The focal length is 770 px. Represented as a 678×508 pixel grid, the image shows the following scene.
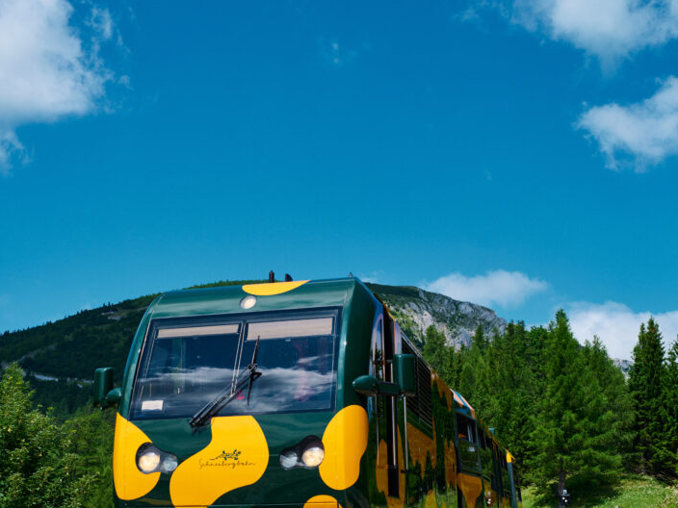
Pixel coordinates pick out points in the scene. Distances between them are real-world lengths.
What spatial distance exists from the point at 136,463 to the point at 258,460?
135cm

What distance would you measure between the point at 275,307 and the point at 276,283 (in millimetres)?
583

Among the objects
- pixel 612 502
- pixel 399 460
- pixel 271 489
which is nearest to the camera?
pixel 271 489

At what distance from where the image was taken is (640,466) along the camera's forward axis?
73801 mm

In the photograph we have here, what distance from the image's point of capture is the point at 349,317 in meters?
8.46

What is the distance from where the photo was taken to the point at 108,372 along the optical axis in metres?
9.08

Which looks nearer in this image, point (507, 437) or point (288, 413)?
point (288, 413)

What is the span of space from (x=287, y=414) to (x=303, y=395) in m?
0.26

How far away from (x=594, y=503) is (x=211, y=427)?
52886mm

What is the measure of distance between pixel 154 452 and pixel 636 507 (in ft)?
152

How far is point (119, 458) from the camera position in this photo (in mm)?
8175

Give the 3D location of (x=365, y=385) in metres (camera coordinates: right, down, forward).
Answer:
(0.28, 1.38, 7.98)

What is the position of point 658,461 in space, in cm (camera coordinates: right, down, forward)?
(2932, 1907, 6928)

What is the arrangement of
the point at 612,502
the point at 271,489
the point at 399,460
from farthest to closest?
the point at 612,502, the point at 399,460, the point at 271,489

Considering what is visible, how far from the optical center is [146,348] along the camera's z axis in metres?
8.83

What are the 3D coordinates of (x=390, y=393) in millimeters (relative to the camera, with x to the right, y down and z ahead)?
(562, 1531, 8311)

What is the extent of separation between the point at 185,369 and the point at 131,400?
67 cm

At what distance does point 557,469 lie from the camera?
183 ft

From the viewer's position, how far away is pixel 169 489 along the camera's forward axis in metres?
7.93

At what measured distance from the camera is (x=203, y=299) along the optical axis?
9.11 meters

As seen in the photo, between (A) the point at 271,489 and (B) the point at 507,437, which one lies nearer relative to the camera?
(A) the point at 271,489

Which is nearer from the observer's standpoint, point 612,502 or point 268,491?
point 268,491

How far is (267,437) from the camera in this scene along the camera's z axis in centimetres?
791
